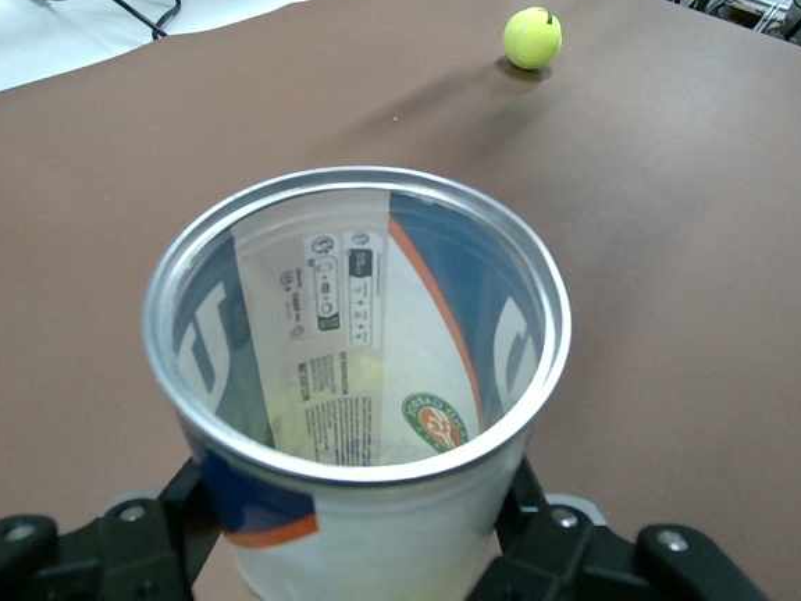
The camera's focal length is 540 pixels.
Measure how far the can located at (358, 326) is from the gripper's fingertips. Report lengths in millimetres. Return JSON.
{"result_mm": 49}

